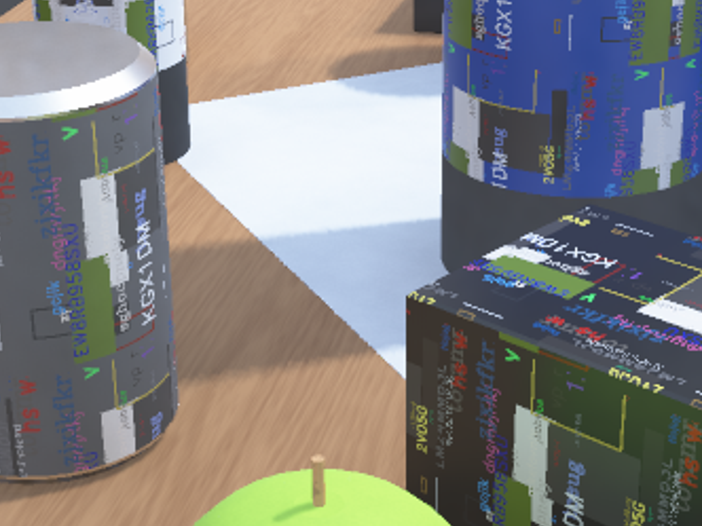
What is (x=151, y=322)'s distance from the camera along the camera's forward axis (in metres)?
0.423

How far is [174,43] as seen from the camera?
0.625 metres

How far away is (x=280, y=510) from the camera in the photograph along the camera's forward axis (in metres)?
0.304

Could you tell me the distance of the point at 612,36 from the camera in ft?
1.561

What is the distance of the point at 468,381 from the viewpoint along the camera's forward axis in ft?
1.177

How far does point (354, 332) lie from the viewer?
50.4 cm
